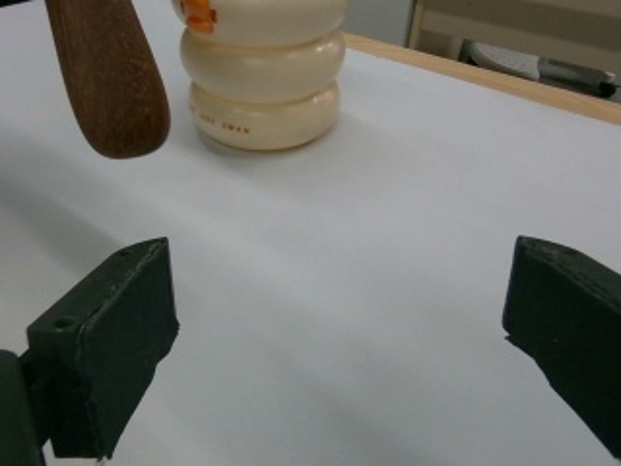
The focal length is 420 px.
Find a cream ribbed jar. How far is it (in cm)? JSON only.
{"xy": [266, 82], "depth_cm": 23.6}
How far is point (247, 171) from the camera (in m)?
0.258
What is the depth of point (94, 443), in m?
0.068
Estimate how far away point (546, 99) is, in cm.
38.3
